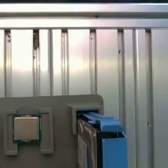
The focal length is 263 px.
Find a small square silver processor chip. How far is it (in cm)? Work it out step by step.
Pixel: (26, 128)
Opposite edges: (13, 128), (39, 128)
Size in the image = 39 - 13 = 26 px
True size ≈ 3.4 cm
Depth = focal length * true size / size in the image = 263 * 3.4 / 26 = 34.4 cm
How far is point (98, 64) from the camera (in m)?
0.370
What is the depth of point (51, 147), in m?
0.346
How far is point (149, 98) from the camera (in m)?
0.375
